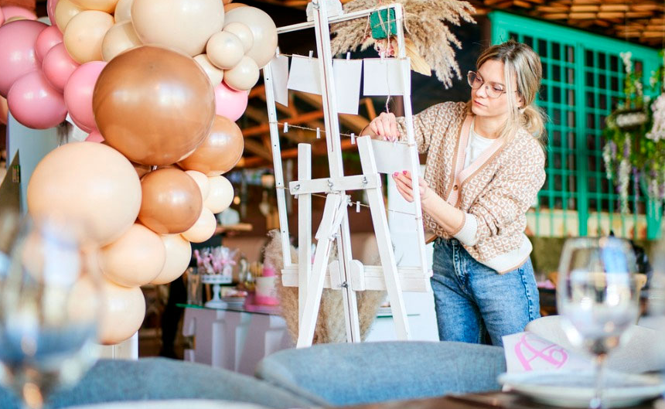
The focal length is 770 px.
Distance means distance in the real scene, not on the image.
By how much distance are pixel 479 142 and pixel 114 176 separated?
3.43ft

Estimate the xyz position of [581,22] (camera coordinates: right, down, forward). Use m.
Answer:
(2.34, -1.71, 7.10)

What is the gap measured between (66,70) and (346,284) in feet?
3.72

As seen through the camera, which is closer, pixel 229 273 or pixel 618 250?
pixel 618 250

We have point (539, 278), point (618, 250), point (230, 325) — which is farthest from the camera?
point (539, 278)

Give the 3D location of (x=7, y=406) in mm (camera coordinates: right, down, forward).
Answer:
(-398, 247, 962)

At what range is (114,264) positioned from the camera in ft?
6.72

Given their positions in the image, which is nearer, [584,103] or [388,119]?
[388,119]

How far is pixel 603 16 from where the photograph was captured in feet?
22.6

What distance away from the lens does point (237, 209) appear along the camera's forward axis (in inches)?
354

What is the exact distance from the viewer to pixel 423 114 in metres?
2.40

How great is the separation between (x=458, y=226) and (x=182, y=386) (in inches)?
47.6

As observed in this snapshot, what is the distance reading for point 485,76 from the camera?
2.21m

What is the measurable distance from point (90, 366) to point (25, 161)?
263cm

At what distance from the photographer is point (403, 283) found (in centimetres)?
224

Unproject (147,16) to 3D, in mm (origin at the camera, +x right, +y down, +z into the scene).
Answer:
(-515, -523, 2152)

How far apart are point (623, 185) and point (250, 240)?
3.63m

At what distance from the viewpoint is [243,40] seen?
93.1 inches

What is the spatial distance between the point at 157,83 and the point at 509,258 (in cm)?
108

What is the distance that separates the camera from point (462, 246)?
2.22 meters

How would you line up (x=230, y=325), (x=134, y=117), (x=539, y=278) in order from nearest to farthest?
(x=134, y=117), (x=230, y=325), (x=539, y=278)

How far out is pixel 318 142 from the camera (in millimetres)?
8666

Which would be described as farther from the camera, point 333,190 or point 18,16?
point 18,16
